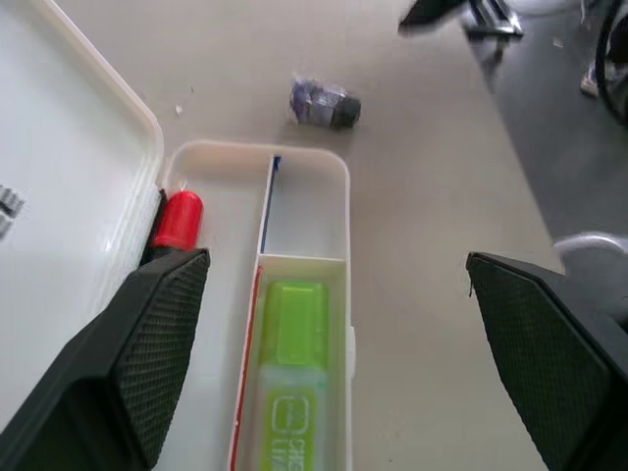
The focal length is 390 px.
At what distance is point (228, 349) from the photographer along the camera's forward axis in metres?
0.153

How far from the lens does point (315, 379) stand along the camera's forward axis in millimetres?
146

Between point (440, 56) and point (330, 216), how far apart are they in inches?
6.20

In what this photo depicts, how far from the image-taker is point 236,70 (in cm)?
25.4

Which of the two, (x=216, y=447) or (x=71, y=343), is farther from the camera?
(x=216, y=447)

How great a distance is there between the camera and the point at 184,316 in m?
0.084

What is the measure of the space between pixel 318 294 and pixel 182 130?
5.09 inches

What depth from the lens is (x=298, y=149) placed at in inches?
8.16

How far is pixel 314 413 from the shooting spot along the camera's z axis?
14.0 centimetres

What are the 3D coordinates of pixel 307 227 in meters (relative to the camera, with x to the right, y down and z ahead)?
(-0.003, -0.005, 0.184)

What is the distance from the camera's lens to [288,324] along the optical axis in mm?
155

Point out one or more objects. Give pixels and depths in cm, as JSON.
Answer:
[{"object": "lime-green highlighter", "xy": [293, 393], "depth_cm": 14.2}]

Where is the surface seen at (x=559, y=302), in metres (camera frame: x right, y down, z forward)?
(0.044, 0.012, 0.068)

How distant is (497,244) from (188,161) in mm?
162

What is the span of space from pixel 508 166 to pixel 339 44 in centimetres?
14.2

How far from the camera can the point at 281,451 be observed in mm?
132

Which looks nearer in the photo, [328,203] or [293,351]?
[293,351]
